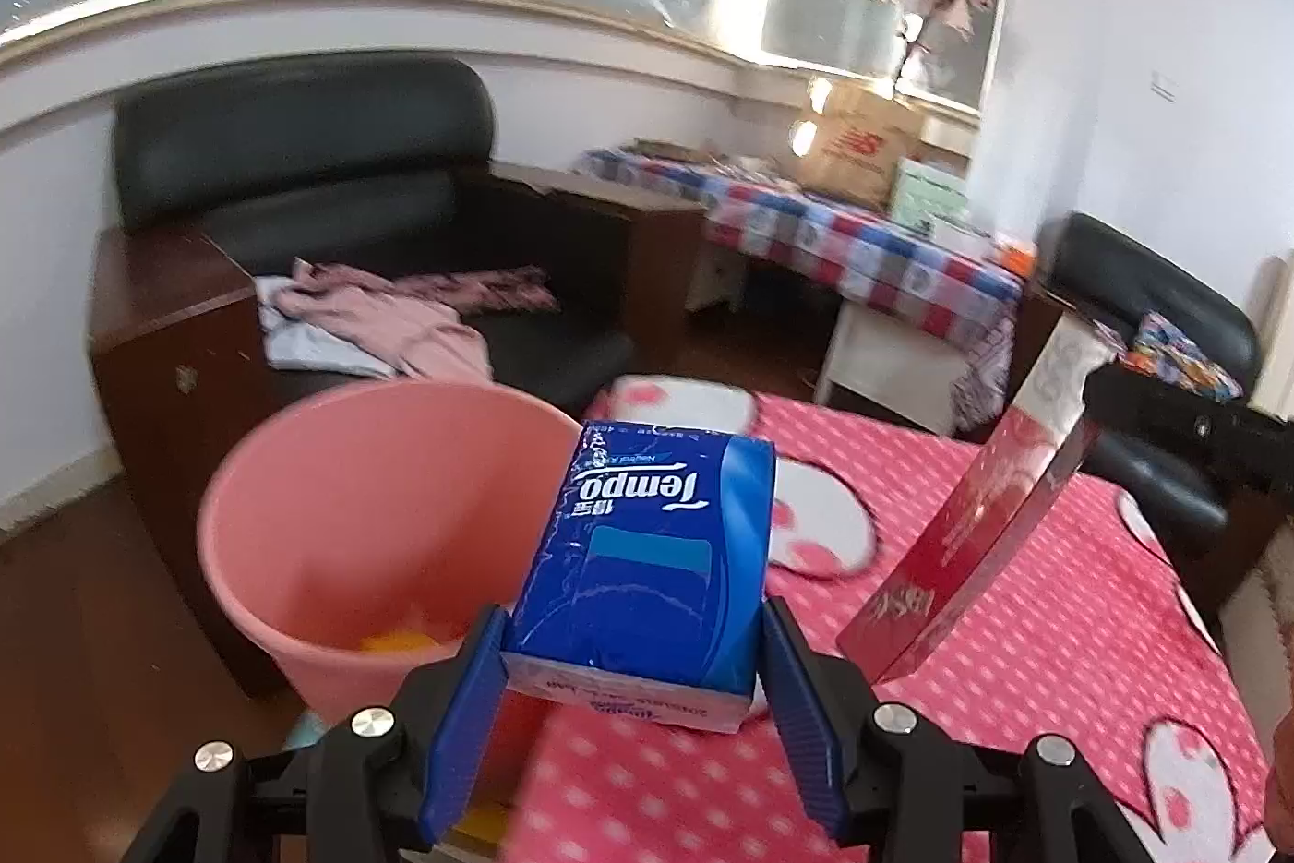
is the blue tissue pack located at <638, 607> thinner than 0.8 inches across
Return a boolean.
False

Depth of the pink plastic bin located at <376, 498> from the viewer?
Approximately 14.3 inches

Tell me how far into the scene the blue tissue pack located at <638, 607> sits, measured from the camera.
Approximately 4.5 inches

